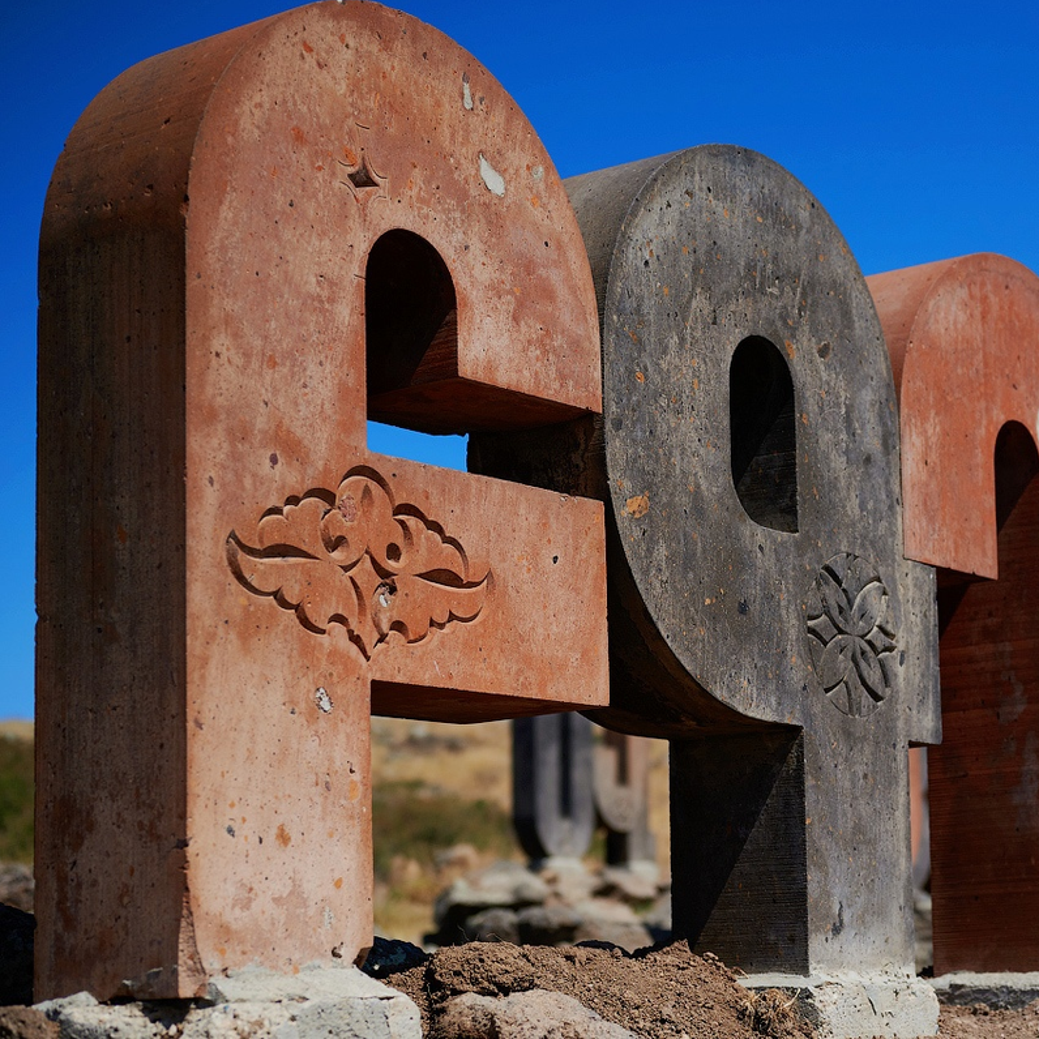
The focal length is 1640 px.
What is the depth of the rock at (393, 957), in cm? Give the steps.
Endpoints: (368, 950), (425, 961)
Actual span ≈ 17.0 cm
Span in pixels = √((425 - 368)² + (961 - 950)²) = 58 px
Depth = focal length × actual span / span in pixels = 1640 × 17.0 / 58 = 480.7 cm
